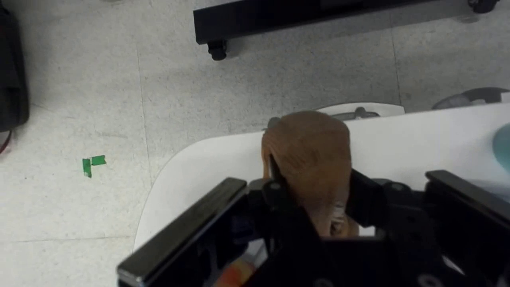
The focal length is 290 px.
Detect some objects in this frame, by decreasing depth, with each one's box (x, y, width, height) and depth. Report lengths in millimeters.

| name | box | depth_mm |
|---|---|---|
| green tape | [82, 159, 10, 19] | 809 |
| green tape | [91, 155, 15, 11] | 801 |
| black metal stand | [193, 0, 306, 61] | 648 |

